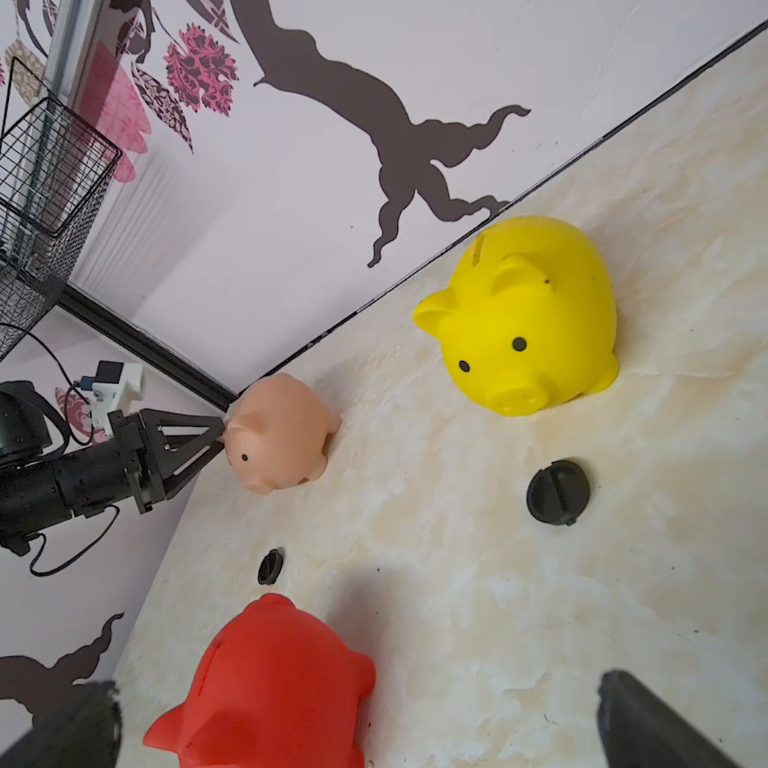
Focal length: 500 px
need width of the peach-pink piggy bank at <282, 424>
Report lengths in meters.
0.11m

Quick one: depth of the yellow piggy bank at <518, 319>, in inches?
10in

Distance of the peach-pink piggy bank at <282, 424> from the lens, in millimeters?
511mm

